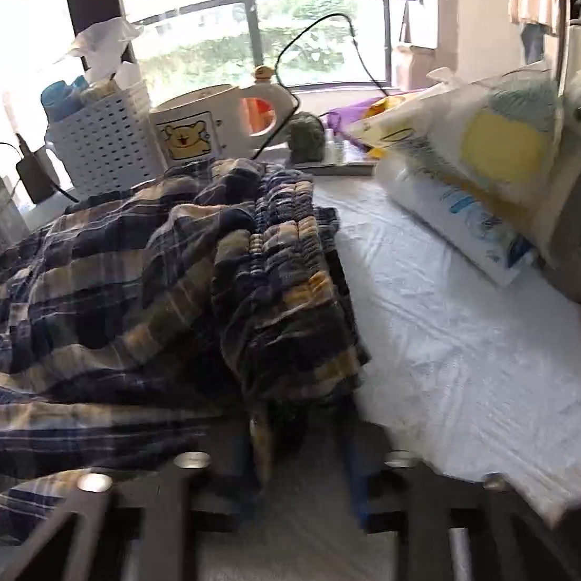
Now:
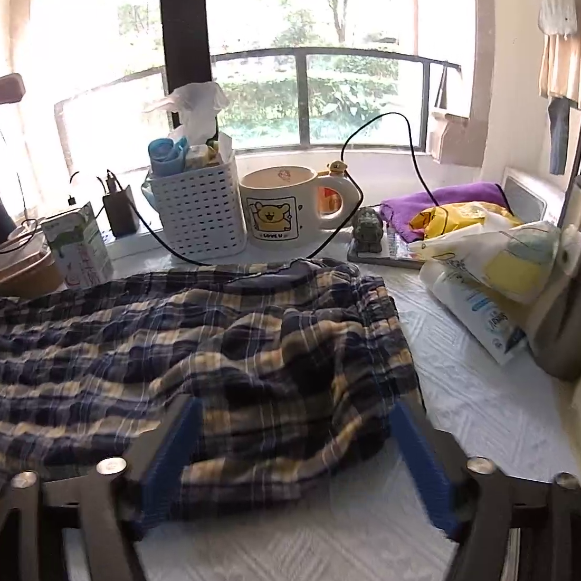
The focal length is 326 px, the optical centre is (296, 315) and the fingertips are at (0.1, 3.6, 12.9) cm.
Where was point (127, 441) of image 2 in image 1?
[2, 436]
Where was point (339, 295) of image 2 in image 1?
[235, 185]
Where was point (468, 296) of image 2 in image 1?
[442, 195]
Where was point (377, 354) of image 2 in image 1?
[265, 286]
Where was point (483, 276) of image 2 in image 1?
[459, 157]
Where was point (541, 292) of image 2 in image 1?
[550, 175]
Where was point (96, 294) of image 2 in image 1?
out of view
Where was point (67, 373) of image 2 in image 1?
out of view
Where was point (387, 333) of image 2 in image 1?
[290, 243]
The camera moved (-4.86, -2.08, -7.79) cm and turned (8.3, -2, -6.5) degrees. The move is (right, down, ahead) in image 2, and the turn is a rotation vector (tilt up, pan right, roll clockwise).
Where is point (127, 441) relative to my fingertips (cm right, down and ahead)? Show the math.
Same point in image 1: (2, 436)
Lens distortion: too large to triangulate
Depth ~ 17.2 cm
Right of the camera ~ -10.5 cm
Down from the camera ~ 7.8 cm
Offset = (right, down, depth) - fingertips = (-10.5, 7.8, 17.2) - (0.1, 3.6, 12.9) = (-10.6, 4.2, 4.3) cm
Between the fingers? no
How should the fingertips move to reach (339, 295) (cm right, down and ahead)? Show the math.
Same point in image 1: (235, 185)
Lens distortion: small
Without the rotation = (235, 185) rotated by (-8.3, 2, 6.5) degrees = (261, 232)
Parallax in x = 261 - 339 = -78 px
Pixels from centre = 261 - 296 = -35 px
Depth = (focal length * move right - pixels from centre * move ahead) / parallax = (326 * (-4.86) - (-35) * (-7.79)) / (-78) = (-1584.36 - 272.65) / (-78) = -1857.01 / (-78) = 23.8 cm
Right of the camera = (x - centre x) * depth / focal length = (339 - 296) * 23.8 / 326 = 3.1 cm
Down from the camera = (y - centre y) * depth / focal length = (295 - 315) * 23.8 / 326 = -1.5 cm
Offset = (right, down, depth) - fingertips = (3.1, -1.5, 23.8) - (0.1, 3.6, 12.9) = (3.0, -5.1, 10.9) cm
Between the fingers? no
